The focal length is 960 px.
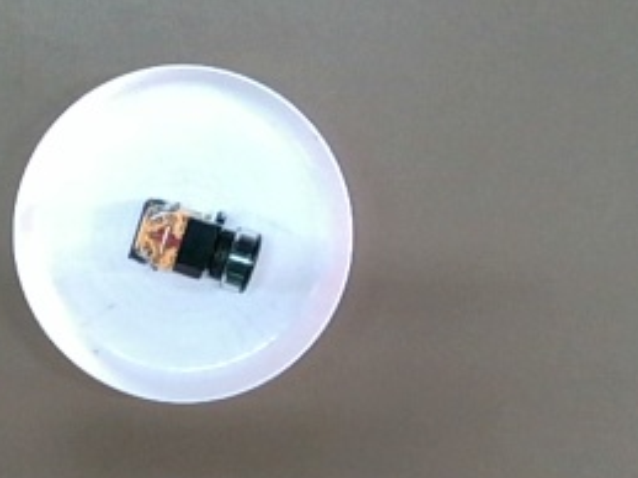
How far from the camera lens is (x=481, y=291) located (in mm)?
562

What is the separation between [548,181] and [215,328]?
0.20 m

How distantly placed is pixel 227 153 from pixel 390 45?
0.342 feet

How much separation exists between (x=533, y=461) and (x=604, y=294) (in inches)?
4.26

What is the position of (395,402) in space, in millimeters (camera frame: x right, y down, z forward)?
(44, 97, 566)

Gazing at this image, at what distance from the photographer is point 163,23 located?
0.52 meters

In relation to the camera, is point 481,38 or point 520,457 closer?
point 481,38

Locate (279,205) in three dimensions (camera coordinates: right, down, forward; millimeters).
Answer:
(-23, -18, 537)

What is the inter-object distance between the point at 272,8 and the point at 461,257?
0.17m

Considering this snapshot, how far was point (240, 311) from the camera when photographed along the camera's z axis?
54.4 centimetres

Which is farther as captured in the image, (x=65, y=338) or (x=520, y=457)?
(x=520, y=457)

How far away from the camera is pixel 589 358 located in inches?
22.69

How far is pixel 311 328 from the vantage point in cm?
53.9

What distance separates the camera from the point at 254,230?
538mm

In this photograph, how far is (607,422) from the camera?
584 millimetres

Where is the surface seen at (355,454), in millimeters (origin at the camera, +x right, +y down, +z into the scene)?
(22, 129, 568)

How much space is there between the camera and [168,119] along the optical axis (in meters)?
0.52

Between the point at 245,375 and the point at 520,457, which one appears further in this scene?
the point at 520,457

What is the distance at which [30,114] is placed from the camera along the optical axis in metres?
0.52

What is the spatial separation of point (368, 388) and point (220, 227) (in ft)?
0.44

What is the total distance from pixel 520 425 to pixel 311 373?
0.428 ft
